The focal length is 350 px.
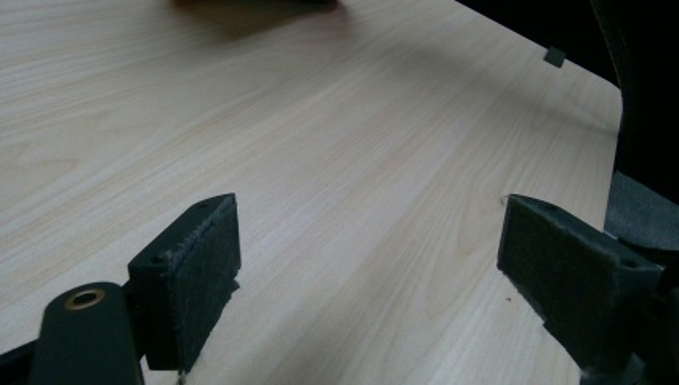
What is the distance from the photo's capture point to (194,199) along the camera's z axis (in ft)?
0.538

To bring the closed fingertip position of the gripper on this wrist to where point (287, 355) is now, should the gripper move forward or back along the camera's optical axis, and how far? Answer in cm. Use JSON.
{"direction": "forward", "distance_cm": 1.8}

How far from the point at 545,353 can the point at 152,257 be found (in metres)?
0.171

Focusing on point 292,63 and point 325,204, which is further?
point 292,63

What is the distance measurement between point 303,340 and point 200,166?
0.100 metres

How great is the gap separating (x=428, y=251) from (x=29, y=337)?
0.531ft

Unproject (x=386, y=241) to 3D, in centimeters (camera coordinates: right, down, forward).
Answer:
(2.4, 2.5, 17.7)

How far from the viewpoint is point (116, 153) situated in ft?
0.555

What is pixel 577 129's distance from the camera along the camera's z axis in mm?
303

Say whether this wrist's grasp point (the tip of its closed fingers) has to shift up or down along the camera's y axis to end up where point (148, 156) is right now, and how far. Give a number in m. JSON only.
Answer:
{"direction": "up", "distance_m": 0.026}

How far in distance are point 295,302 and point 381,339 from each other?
0.128 feet

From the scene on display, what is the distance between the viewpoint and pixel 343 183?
0.194m

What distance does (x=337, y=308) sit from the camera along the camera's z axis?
0.485 feet

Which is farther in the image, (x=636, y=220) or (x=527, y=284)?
(x=636, y=220)

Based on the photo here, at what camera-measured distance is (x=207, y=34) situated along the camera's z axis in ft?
0.829

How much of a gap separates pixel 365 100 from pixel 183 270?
0.206 meters

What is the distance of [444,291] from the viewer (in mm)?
167

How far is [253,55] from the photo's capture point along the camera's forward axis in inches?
9.89

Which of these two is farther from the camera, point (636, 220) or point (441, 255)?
point (636, 220)

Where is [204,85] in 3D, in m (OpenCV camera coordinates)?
(-0.085, -0.067, 0.217)

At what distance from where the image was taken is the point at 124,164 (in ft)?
0.545

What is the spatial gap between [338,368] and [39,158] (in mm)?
162

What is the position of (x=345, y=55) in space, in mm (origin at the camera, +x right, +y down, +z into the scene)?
(4, -112, 282)

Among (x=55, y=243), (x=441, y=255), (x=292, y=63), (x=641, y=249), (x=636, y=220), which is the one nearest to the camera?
(x=55, y=243)

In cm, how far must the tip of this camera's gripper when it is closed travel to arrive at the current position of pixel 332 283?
5.4

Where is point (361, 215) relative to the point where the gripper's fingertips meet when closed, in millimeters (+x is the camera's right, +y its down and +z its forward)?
(2, 5, 69)

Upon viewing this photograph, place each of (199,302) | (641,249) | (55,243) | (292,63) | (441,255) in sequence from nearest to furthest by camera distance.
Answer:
(199,302), (55,243), (441,255), (292,63), (641,249)
